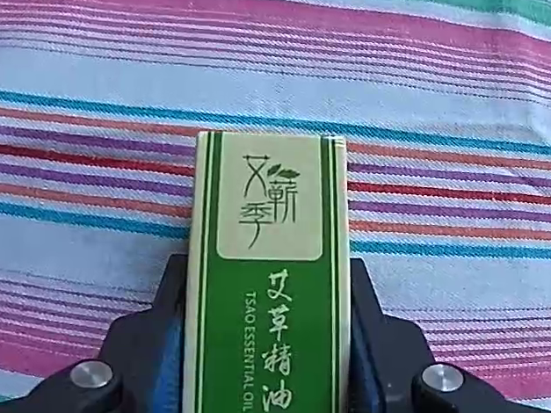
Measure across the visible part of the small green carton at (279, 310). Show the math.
Physical span ≈ 2.9 cm
Endpoints: (187, 307), (349, 313)
Span in the image = sqrt((349 - 187)^2 + (313 - 307)^2) = 162 px
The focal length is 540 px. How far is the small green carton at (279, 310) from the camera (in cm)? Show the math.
Depth = focal length * physical span / span in the image = 540 * 2.9 / 162 = 9.7 cm
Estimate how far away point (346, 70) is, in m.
0.15
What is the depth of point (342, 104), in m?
0.14
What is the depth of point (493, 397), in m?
0.07
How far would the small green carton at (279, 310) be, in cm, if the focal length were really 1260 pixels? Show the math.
Depth = focal length * physical span / span in the image = 1260 * 2.9 / 162 = 22.6 cm
